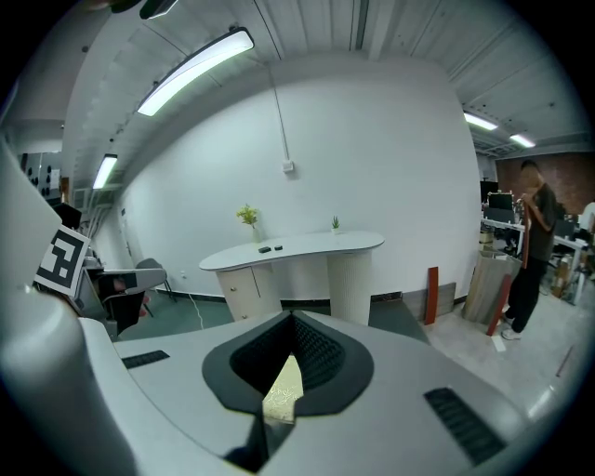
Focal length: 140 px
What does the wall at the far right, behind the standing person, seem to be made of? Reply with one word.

Brick

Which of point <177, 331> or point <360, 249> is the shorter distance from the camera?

point <360, 249>

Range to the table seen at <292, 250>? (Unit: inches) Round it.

32

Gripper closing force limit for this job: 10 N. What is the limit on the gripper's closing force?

10 N

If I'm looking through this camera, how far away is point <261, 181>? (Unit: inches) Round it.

47

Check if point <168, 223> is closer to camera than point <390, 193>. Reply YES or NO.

NO.

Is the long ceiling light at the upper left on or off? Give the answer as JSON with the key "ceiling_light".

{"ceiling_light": "on"}

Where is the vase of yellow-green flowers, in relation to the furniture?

The vase of flowers is on the white desk with the rounded ends.

